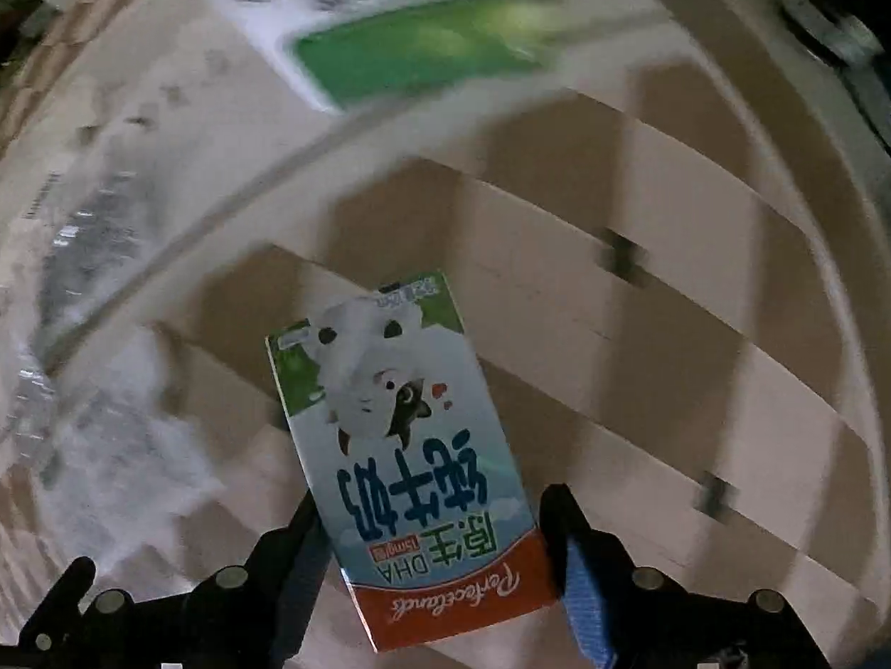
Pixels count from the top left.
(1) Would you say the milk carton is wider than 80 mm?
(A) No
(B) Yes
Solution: (A)
